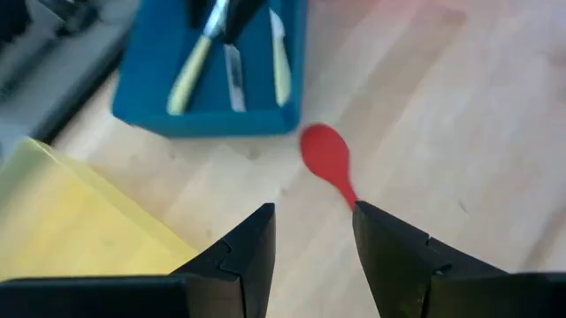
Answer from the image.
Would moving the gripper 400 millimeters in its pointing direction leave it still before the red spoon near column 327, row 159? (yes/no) No.
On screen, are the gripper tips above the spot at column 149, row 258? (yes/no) Yes.
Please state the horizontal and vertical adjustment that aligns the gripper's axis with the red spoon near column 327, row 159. 1.1 inches to the right, 1.3 inches down.
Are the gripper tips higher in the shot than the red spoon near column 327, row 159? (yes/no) No.
